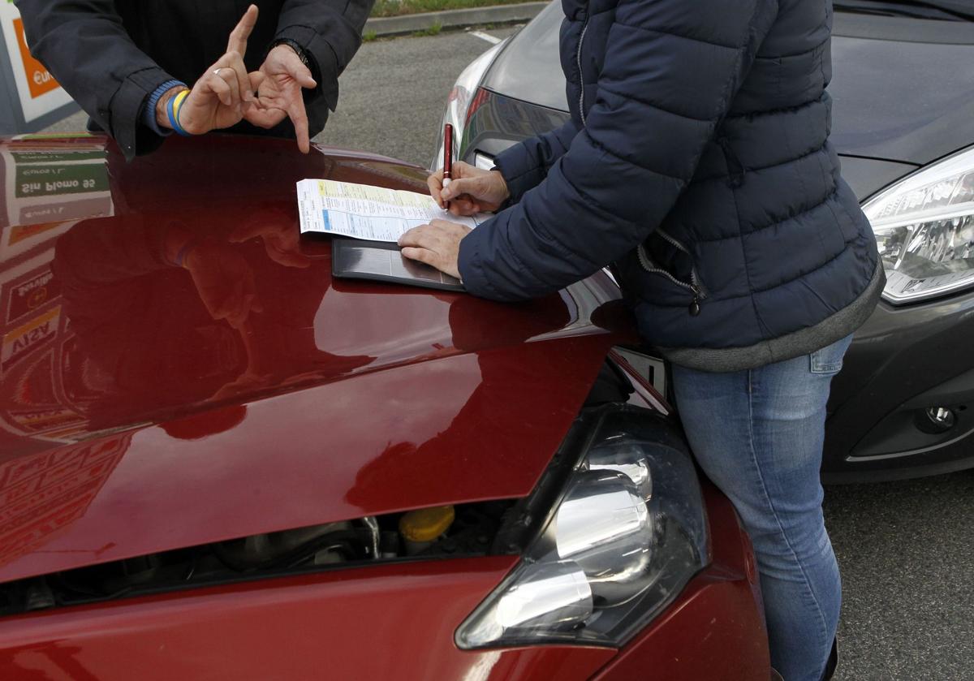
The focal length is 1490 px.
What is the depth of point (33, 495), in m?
1.658
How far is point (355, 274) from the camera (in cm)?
203.3
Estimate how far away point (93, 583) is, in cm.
167.5
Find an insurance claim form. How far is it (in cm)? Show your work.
Position in the image: (367, 210)
Edges: (299, 204), (486, 218)
Apparent size = sqrt((486 - 299)**2 + (218 - 204)**2) = 188 px
True size ~ 28.2 cm
Distance = focal length * true size / apparent size = 1490 * 28.2 / 188 = 223.5 cm
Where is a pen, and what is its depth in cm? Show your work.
Position in the image: (447, 157)
Edges: (446, 209), (448, 122)
Apparent size = sqrt((448 - 446)**2 + (209 - 122)**2) = 87 px
True size ~ 13.3 cm
Distance = focal length * true size / apparent size = 1490 * 13.3 / 87 = 227.8 cm
